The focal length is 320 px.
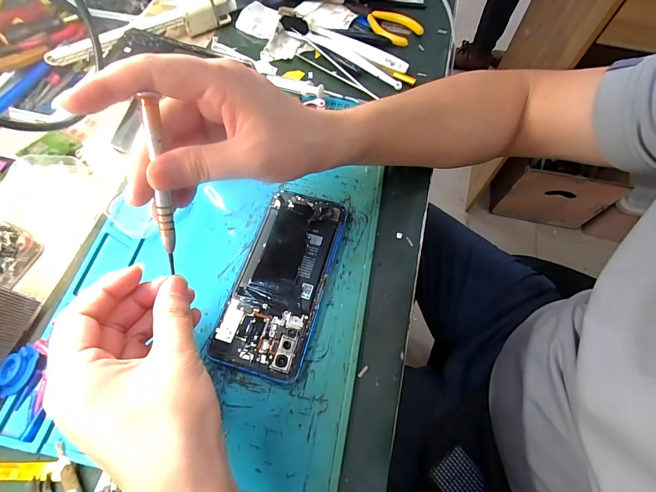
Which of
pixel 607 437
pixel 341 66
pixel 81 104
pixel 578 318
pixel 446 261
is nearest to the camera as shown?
pixel 81 104

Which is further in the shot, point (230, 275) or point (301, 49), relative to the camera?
point (301, 49)

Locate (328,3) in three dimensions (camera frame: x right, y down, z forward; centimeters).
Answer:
(0.1, -33.1, 44.3)

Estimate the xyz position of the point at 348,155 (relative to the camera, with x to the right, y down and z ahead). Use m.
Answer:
(0.016, -0.067, 0.242)

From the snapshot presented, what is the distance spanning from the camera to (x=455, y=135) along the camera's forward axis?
287mm

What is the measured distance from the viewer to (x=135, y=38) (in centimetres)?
38.4

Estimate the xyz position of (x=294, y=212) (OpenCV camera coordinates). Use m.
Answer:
(-0.030, -0.030, 0.294)

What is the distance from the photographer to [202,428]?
0.159 m

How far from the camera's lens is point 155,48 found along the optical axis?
1.264 ft

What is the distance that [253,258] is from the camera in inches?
11.04

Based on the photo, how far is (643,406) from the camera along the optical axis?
0.219m

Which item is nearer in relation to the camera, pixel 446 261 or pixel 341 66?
pixel 341 66

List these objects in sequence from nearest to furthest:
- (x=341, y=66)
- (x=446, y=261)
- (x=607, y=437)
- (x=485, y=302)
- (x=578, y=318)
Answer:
(x=607, y=437) → (x=578, y=318) → (x=341, y=66) → (x=485, y=302) → (x=446, y=261)

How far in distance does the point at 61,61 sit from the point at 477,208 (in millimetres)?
1160

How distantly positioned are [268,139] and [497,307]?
454 millimetres

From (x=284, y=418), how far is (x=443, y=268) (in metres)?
0.455

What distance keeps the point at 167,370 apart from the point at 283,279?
11.8 centimetres

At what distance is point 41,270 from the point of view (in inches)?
11.42

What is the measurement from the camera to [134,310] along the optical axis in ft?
0.696

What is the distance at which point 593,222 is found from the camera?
3.478 feet

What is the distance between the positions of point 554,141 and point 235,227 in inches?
12.09

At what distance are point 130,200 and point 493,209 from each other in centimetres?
119.9

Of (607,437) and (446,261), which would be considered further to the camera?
(446,261)
